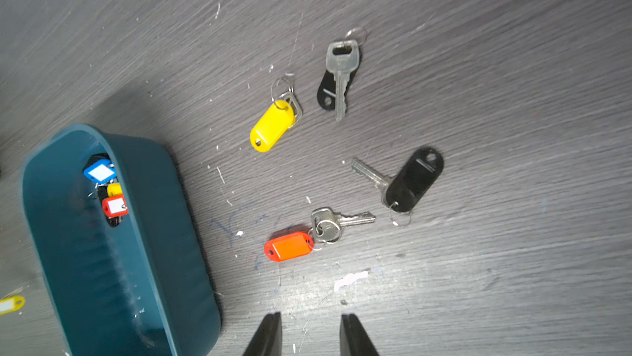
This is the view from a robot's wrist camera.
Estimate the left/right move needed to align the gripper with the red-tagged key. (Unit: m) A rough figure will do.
0.03 m to the left
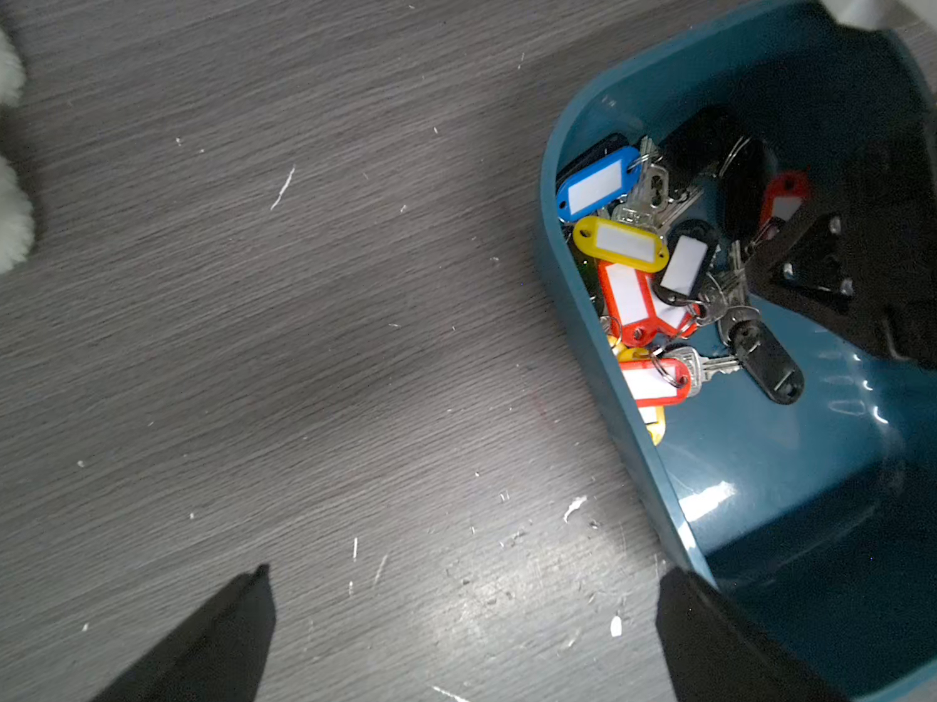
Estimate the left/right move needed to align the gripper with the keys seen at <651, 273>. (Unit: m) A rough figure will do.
0.10 m to the right
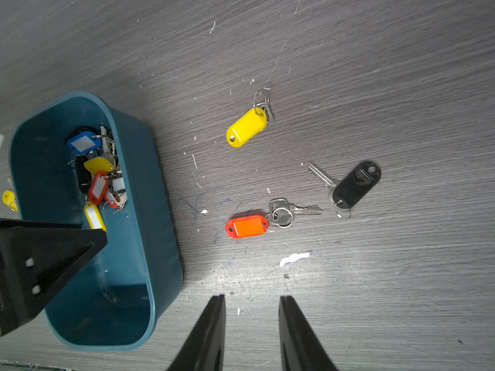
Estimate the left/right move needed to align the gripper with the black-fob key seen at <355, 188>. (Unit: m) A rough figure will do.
0.09 m to the right
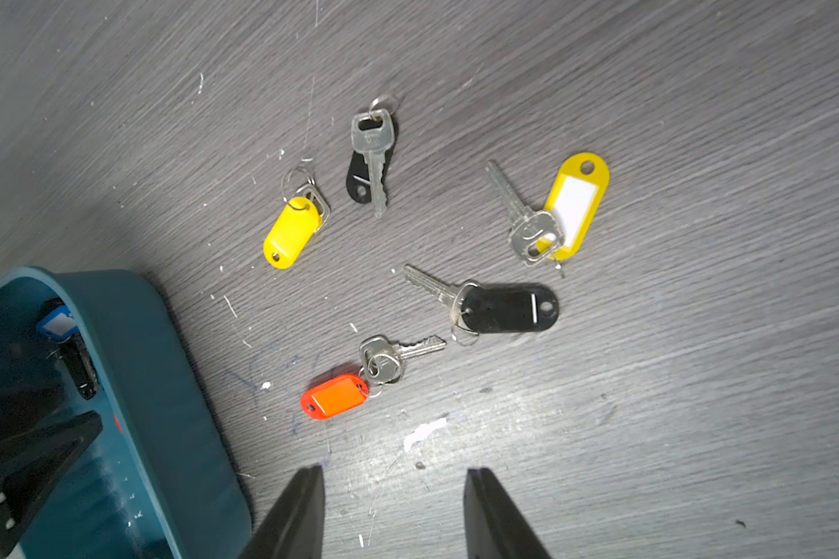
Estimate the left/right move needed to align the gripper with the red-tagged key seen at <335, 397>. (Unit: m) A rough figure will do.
0.05 m to the left
